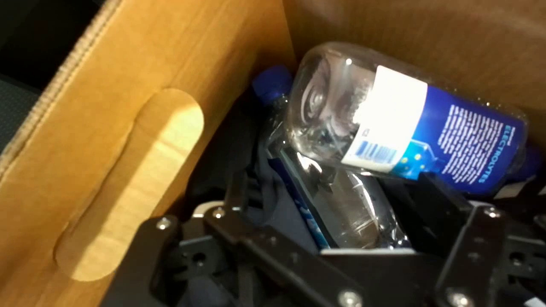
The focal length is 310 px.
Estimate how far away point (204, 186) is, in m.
0.22
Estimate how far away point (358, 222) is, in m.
0.22
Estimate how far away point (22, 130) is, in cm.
11.0
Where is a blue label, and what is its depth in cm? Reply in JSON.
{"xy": [467, 139], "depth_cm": 16.6}
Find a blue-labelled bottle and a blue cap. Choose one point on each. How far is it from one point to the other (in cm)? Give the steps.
Blue-labelled bottle: pixel (380, 122), depth ~ 14.9 cm
Blue cap: pixel (271, 82), depth ~ 22.4 cm
Gap in the image plane ~ 6.4 cm
Depth gap = 22.4 - 14.9 = 7.5 cm
Straight-line distance = sqrt(gap in the image plane**2 + depth gap**2) = sqrt(6.4**2 + 7.5**2) = 9.9 cm
